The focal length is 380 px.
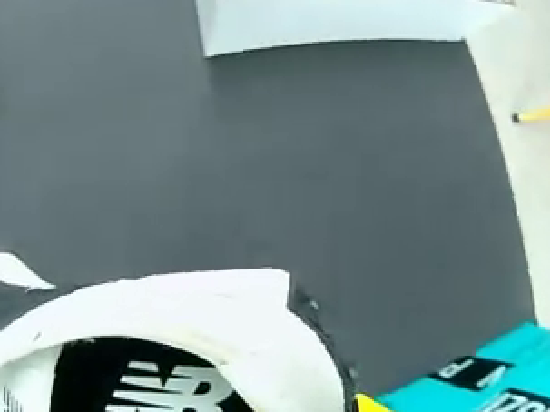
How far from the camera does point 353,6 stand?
289 millimetres

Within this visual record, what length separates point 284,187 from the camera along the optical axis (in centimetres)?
33.7

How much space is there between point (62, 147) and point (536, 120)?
1.71m

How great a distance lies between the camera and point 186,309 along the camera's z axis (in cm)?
9.2

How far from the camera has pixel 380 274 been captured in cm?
34.6

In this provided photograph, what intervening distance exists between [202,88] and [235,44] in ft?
0.16

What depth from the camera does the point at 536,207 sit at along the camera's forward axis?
4.312 ft

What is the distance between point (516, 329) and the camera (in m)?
0.37

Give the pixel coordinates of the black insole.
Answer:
(160, 405)

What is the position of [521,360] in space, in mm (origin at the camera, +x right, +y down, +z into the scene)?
(235, 144, 292)

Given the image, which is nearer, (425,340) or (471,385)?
(471,385)

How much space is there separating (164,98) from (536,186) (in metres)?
1.53

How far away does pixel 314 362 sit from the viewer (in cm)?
9.1

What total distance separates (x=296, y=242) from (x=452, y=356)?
213 millimetres

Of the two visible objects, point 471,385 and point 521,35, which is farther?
point 521,35

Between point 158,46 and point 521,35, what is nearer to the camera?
point 158,46

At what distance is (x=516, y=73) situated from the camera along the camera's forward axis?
1.38 metres

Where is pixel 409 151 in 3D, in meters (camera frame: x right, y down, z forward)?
(0.131, -0.057, 0.364)
